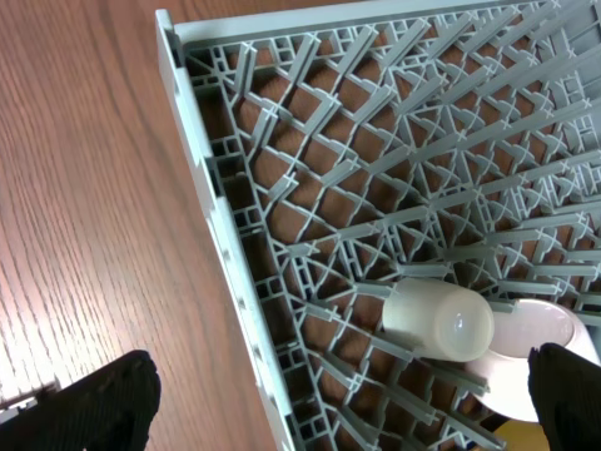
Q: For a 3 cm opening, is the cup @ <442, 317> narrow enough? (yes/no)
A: no
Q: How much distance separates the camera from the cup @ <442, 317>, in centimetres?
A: It's about 32.5 cm away.
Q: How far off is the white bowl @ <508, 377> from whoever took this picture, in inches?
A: Estimated at 13.4 in.
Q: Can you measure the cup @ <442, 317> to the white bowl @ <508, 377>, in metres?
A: My estimate is 0.083 m.
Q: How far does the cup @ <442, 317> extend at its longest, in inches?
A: It's about 4.1 in long.
